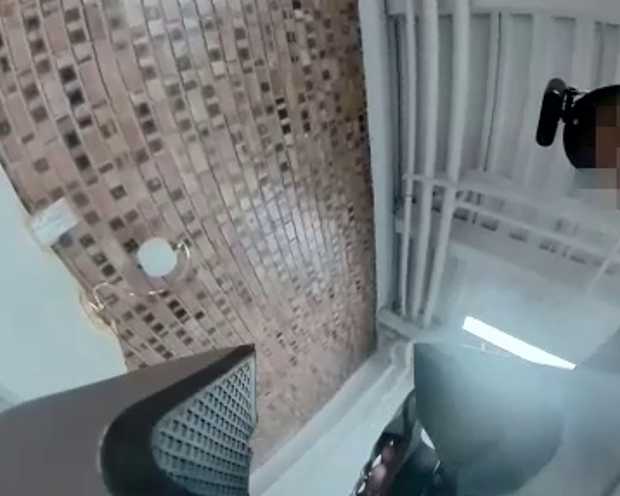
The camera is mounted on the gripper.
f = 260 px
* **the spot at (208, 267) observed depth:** 114.2 cm
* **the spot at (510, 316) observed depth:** 213.9 cm
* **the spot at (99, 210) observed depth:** 74.9 cm
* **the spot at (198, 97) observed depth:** 79.9 cm
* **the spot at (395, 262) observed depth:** 251.7 cm
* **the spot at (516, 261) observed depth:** 157.2 cm
